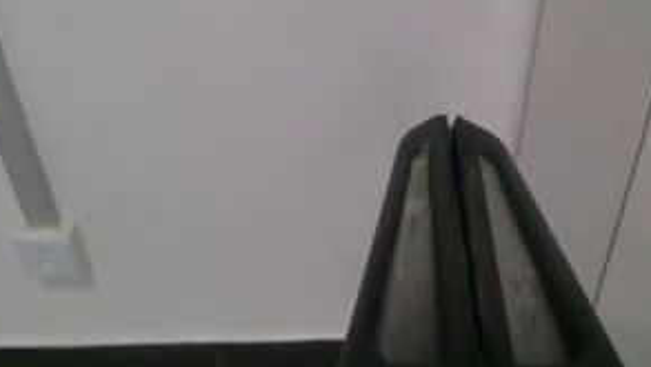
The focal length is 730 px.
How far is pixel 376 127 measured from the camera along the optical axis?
74.5 cm

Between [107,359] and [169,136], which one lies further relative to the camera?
[107,359]

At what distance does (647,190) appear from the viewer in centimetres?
45.2

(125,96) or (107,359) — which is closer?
(125,96)

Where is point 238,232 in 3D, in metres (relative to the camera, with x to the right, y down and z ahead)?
(-0.097, 0.056, 0.842)

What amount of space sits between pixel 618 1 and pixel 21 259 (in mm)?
687

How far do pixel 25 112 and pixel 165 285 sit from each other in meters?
0.272

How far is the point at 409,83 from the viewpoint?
2.329 ft

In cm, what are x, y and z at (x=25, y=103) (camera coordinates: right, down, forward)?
(-28.9, -7.8, 73.1)

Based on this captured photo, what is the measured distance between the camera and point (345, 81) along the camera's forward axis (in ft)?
2.330

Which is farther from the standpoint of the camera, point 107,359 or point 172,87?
point 107,359

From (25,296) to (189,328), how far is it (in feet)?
0.651

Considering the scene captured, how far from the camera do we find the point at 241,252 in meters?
0.864

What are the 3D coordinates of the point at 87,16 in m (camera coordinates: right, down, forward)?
(-0.211, -0.149, 0.670)

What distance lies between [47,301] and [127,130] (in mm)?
295

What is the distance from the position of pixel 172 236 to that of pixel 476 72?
1.283 ft

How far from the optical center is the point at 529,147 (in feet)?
2.302

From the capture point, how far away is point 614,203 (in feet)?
1.566

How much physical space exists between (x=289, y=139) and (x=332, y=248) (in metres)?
0.165

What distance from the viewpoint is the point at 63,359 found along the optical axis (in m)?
0.985

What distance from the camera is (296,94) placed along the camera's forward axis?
72.1 cm
